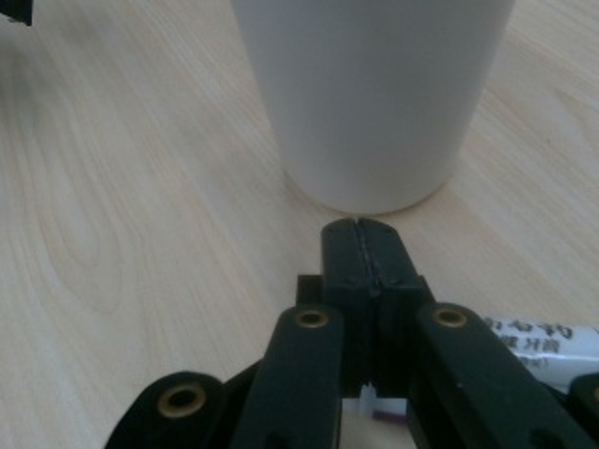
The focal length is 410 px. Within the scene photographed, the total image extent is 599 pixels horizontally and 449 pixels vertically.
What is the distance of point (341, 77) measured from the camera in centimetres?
9.2

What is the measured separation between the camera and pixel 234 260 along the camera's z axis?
0.151 meters

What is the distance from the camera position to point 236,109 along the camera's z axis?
18.8 centimetres

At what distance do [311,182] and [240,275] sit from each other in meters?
0.042

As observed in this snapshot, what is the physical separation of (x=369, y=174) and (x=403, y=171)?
11mm

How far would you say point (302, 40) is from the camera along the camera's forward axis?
8.6 cm

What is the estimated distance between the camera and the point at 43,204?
177 mm

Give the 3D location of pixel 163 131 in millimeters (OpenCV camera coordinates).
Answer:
(-61, -42, 187)

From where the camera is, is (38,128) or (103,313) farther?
(38,128)

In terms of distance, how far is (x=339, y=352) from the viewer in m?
0.061

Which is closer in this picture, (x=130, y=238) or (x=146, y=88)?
(x=130, y=238)

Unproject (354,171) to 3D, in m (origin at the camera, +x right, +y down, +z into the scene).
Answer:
(0.017, -0.016, 0.124)

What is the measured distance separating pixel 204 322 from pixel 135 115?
0.110 meters

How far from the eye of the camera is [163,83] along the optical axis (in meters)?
0.203

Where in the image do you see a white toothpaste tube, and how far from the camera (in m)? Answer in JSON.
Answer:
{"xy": [596, 360], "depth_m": 0.082}

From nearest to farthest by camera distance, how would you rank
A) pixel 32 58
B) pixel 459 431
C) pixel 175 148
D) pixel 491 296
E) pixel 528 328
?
1. pixel 459 431
2. pixel 528 328
3. pixel 491 296
4. pixel 175 148
5. pixel 32 58

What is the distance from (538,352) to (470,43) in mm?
68

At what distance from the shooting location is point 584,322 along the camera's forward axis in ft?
0.406
